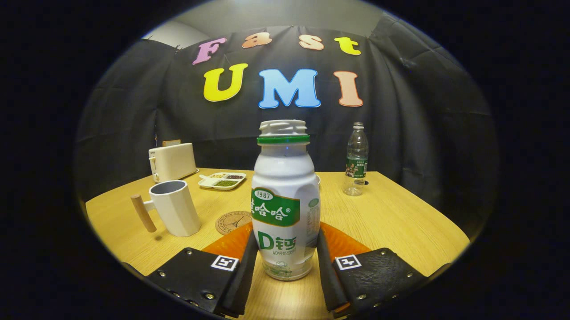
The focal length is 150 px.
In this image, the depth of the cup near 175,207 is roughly 6.9in.
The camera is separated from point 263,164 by 3.8in.
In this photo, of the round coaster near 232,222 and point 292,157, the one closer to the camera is point 292,157.
